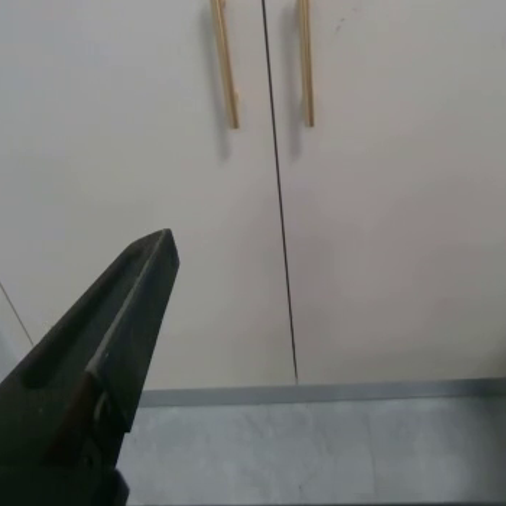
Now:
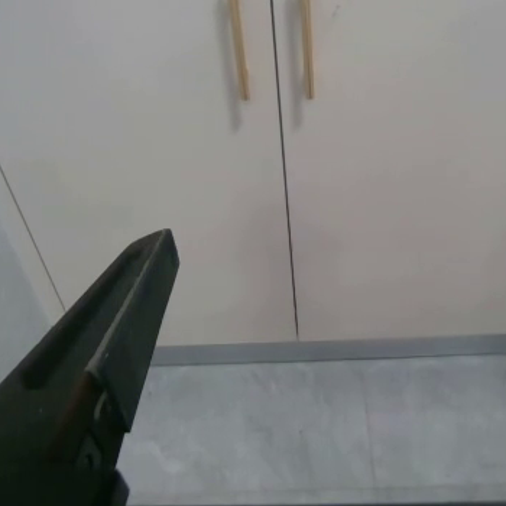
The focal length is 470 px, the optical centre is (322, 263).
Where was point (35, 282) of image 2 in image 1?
[3, 324]
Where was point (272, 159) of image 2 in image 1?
[266, 193]
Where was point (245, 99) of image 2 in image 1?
[234, 126]
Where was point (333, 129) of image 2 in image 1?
[336, 159]
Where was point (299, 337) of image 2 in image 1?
[298, 379]
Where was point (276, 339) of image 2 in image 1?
[273, 382]
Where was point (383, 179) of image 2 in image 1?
[394, 214]
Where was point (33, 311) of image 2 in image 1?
[2, 356]
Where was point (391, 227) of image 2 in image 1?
[401, 266]
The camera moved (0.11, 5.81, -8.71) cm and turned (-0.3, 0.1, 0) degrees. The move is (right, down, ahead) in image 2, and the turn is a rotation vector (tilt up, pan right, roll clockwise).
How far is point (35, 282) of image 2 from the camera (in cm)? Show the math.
Match in image 1: (3, 324)
Lens distortion: too large to triangulate
Depth by eye ≈ 80.6 cm
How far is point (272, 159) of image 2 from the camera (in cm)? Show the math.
Match in image 1: (266, 193)
Lens distortion: small
With the camera's turn undone = (266, 193) rotated by (0.3, -0.1, 0) degrees = (265, 190)
Disparity in y = 190 - 159 = 31 px
Pixels from centre = 190 - 263 = -73 px
Depth = (focal length × move down - pixels from centre × move ahead) / disparity = (470 × 5.81 - (-73) × (-8.71)) / 31 = (2730.7 - 635.83) / 31 = 2094.87 / 31 = 67.6 cm
